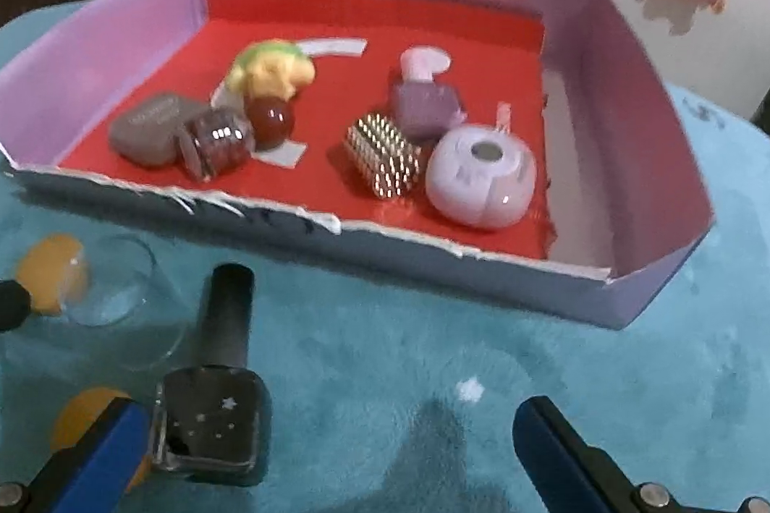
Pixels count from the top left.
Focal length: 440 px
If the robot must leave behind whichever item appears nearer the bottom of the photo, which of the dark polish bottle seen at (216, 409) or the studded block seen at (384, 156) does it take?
The studded block.
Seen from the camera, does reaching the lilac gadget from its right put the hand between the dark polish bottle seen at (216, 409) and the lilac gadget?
No.
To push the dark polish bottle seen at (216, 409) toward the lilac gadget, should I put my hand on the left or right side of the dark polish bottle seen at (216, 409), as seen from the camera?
Left.
